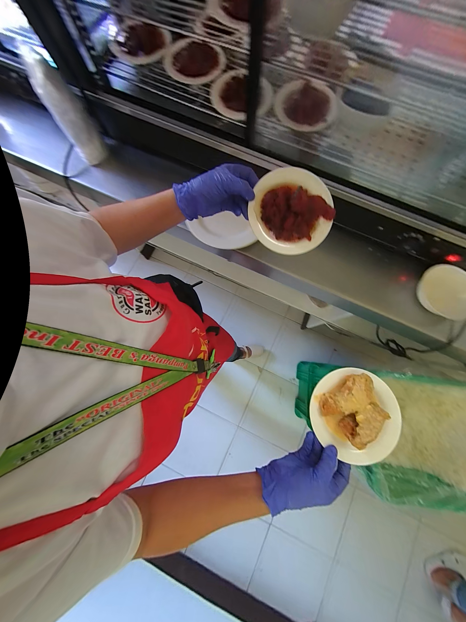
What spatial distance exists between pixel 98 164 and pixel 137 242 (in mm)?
473

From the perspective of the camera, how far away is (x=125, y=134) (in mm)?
618

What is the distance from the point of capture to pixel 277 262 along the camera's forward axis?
0.56 meters

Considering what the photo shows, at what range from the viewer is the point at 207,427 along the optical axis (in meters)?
1.28

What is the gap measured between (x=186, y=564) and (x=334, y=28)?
2178mm

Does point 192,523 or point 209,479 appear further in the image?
point 209,479

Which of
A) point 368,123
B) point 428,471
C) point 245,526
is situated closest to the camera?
point 368,123

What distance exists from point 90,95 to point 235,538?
2212mm

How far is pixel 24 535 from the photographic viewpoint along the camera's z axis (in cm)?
14.4

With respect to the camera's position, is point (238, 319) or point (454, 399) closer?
point (454, 399)

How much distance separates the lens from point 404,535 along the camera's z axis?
4.189 feet

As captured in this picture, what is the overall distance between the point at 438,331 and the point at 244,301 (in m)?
1.07

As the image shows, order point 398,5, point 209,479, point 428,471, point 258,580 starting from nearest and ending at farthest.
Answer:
point 209,479
point 398,5
point 428,471
point 258,580

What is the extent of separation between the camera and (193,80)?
0.49m

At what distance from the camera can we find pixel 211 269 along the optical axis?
1099 millimetres

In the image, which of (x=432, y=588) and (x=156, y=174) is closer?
(x=156, y=174)

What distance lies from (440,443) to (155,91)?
148.0cm

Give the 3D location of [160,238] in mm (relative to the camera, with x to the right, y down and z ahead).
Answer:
(-386, -385, 1052)

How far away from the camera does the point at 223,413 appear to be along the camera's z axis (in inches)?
52.34

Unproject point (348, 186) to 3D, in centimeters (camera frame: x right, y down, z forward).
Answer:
(27.3, -29.5, 46.8)

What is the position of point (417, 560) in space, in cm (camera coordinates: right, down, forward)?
(112.2, 151.1, 120.0)

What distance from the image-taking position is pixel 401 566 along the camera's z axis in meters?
1.24

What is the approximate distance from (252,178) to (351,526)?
2275mm
